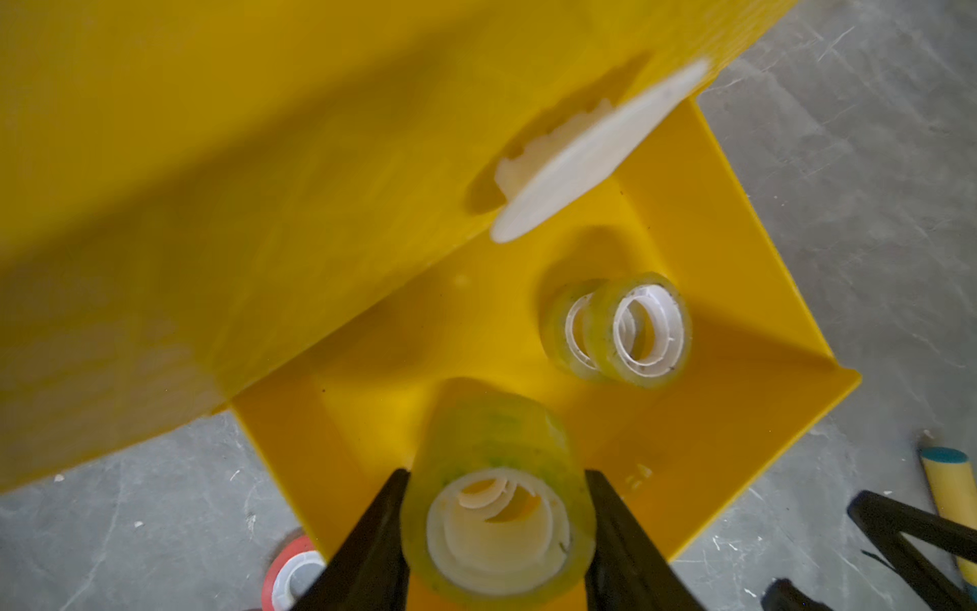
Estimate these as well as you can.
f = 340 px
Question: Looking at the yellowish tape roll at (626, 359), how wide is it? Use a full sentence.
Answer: The true width of the yellowish tape roll at (626, 359) is 50 millimetres.

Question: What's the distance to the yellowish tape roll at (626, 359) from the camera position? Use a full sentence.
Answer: Along the camera's viewing axis, the yellowish tape roll at (626, 359) is 151 millimetres out.

